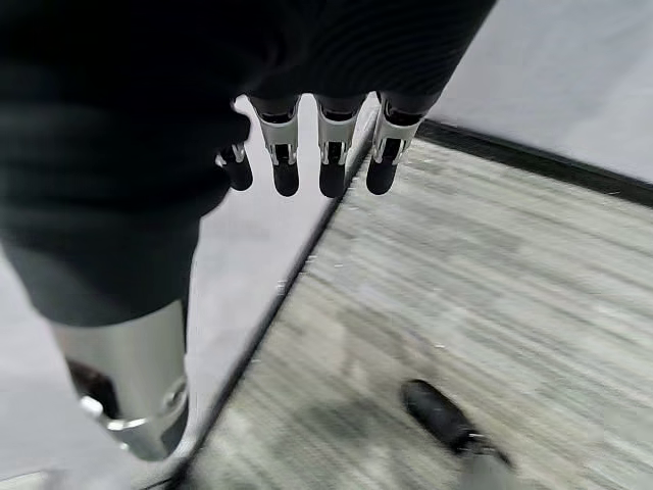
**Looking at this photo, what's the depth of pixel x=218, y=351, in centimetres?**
55.8 cm, roughly.

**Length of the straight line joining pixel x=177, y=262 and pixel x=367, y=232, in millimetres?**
Roughly 626 mm in a straight line.

